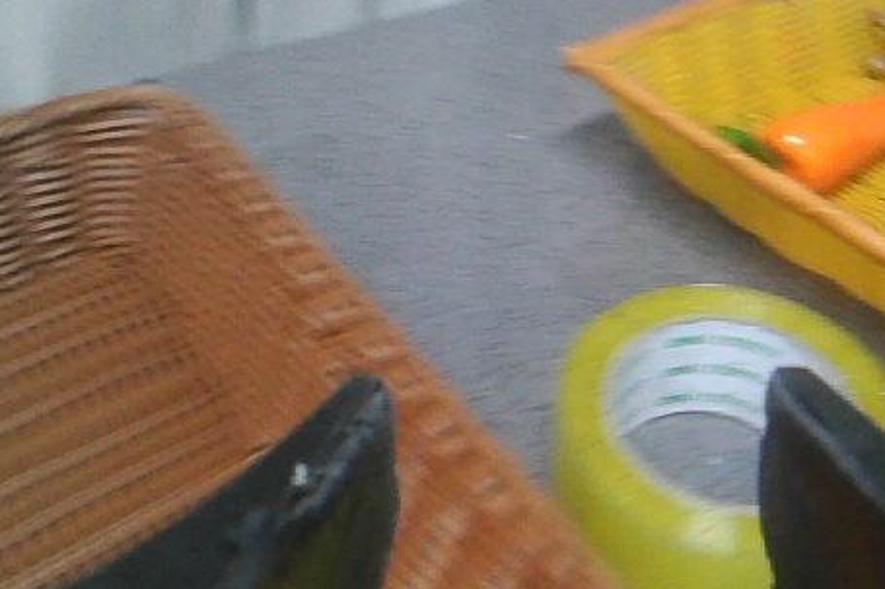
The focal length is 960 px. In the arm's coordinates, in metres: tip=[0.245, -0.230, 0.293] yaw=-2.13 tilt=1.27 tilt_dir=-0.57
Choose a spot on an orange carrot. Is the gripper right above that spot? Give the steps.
Orange carrot: at (823, 144)
Going straight down, the gripper lands: below the picture
Offset right in the picture ≈ 0.127 m
Offset up in the picture ≈ 0.297 m
Picture right, in the arm's axes = (cos(yaw), sin(yaw)) = (cos(-2.13), sin(-2.13)) = (-0.531, -0.848)
Picture up, in the arm's axes = (-sin(yaw), cos(yaw)) = (0.848, -0.531)
Move = offset right * picture right + offset up * picture up = 0.127 * (-0.531, -0.848) + 0.297 * (0.848, -0.531) = (0.184, -0.265) m
New position = tip + move = (0.245, -0.230) + (0.184, -0.265) = (0.429, -0.495) m
Length of the move = sqrt(0.184^2 + (-0.265)^2) = 0.323 m
Lined up (within 0.02 m)? 0.323 >= 0.02, so no
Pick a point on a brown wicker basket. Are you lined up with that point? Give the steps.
Brown wicker basket: at (154, 319)
Going straight down, the gripper lands: below the picture
Offset right in the picture ≈ -0.145 m
Offset up in the picture ≈ 0.194 m
Picture right, in the arm's axes = (cos(yaw), sin(yaw)) = (cos(-2.13), sin(-2.13)) = (-0.531, -0.848)
Picture up, in the arm's axes = (-sin(yaw), cos(yaw)) = (0.848, -0.531)
Move = offset right * picture right + offset up * picture up = -0.145 * (-0.531, -0.848) + 0.194 * (0.848, -0.531) = (0.242, 0.020) m
New position = tip + move = (0.245, -0.230) + (0.242, 0.020) = (0.487, -0.210) m
Length of the move = sqrt(0.242^2 + 0.020^2) = 0.243 m
Lined up (within 0.02 m)? 0.243 >= 0.02, so no
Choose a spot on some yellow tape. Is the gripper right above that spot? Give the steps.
Yellow tape: at (677, 348)
Going straight down, the gripper lands: below the picture
Offset right in the picture ≈ 0.050 m
Offset up in the picture ≈ 0.171 m
Picture right, in the arm's axes = (cos(yaw), sin(yaw)) = (cos(-2.13), sin(-2.13)) = (-0.531, -0.848)
Picture up, in the arm's axes = (-sin(yaw), cos(yaw)) = (0.848, -0.531)
Move = offset right * picture right + offset up * picture up = 0.050 * (-0.531, -0.848) + 0.171 * (0.848, -0.531) = (0.118, -0.133) m
New position = tip + move = (0.245, -0.230) + (0.118, -0.133) = (0.363, -0.363) m
Length of the move = sqrt(0.118^2 + (-0.133)^2) = 0.178 m
Lined up (within 0.02 m)? 0.178 >= 0.02, so no
